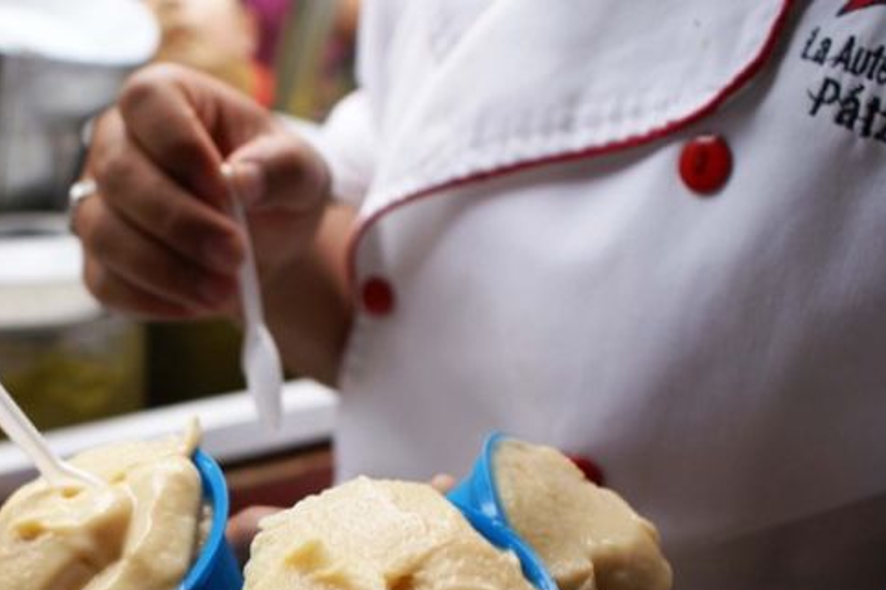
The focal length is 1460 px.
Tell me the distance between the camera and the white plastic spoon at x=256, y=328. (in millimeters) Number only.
417
